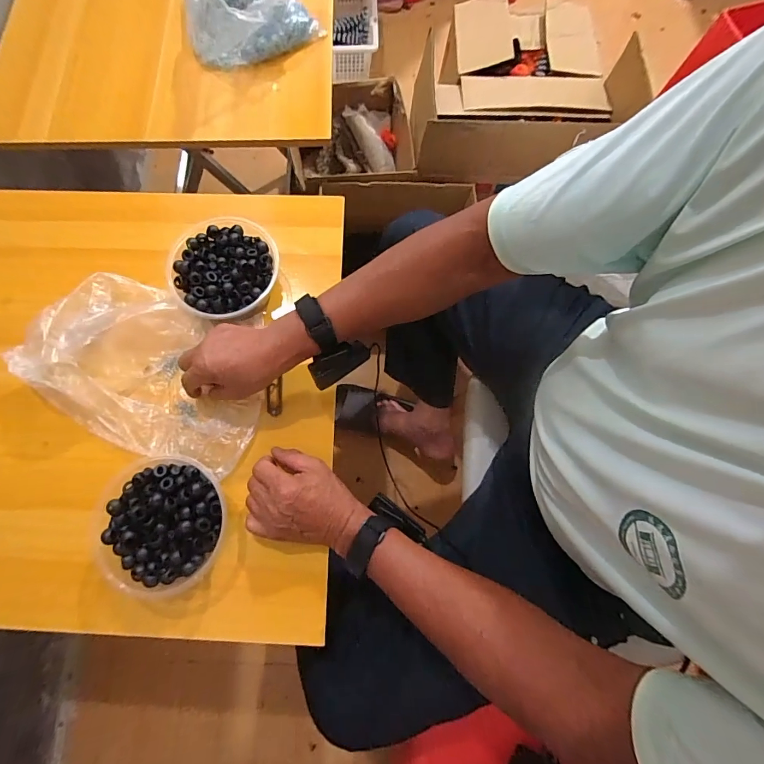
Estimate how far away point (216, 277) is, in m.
0.50
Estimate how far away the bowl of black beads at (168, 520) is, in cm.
44.8
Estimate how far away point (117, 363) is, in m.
0.47
